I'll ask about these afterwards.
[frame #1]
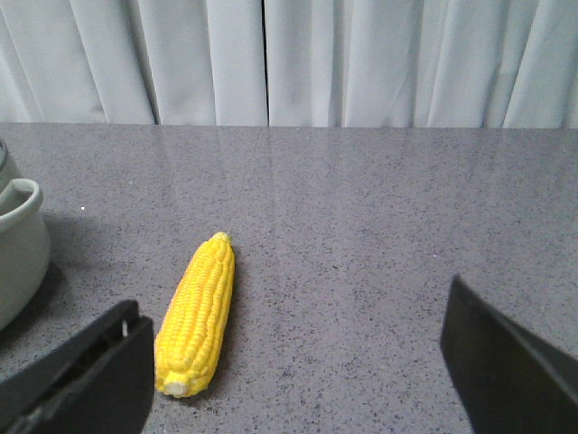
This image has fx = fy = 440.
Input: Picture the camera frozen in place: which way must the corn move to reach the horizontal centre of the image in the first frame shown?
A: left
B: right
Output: B
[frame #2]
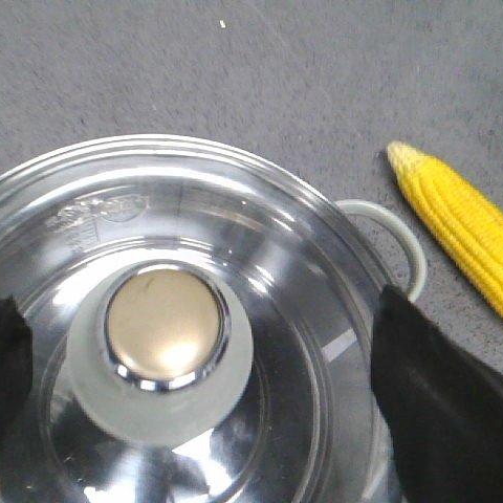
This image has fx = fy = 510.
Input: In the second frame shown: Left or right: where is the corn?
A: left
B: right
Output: B
